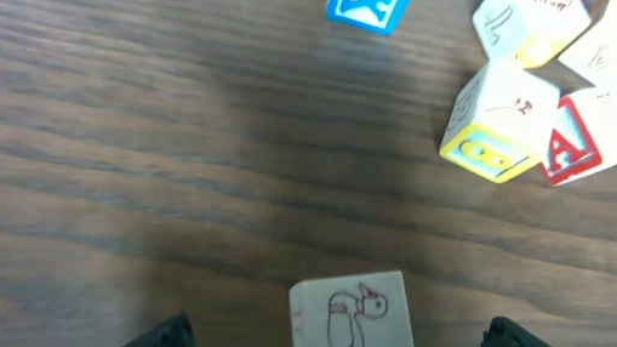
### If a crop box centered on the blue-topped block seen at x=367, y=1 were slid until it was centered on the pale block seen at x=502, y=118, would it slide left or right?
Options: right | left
right

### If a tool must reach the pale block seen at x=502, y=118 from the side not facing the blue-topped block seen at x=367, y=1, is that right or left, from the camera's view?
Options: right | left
right

